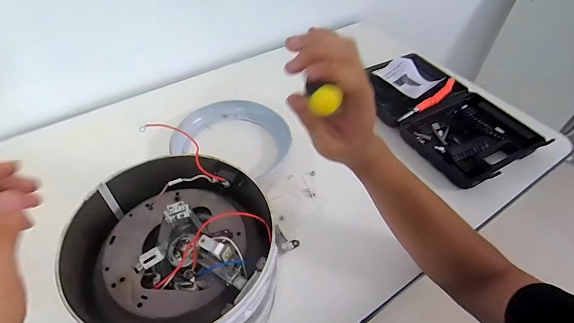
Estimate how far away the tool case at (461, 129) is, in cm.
67.4
